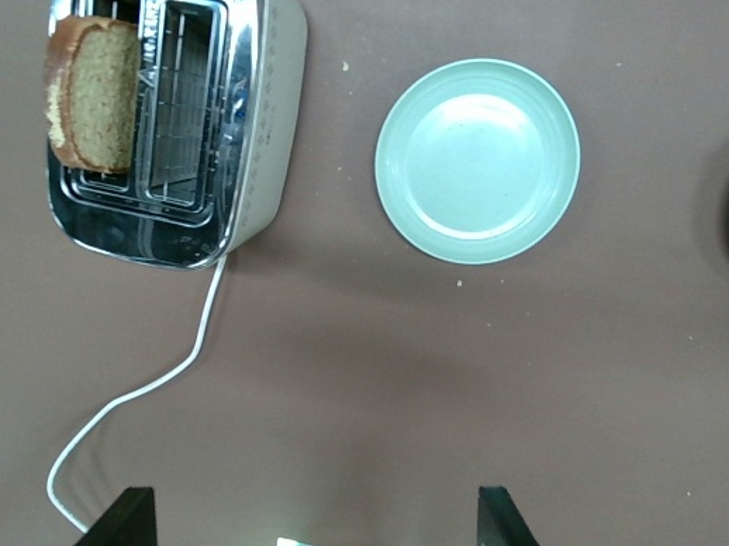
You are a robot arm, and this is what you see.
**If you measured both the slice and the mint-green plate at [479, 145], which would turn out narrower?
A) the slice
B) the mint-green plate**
A) the slice

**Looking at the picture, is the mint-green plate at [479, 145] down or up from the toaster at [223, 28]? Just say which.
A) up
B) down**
B) down

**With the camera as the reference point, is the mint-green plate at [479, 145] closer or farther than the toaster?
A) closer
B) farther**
B) farther

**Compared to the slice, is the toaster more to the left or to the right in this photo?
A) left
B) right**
B) right

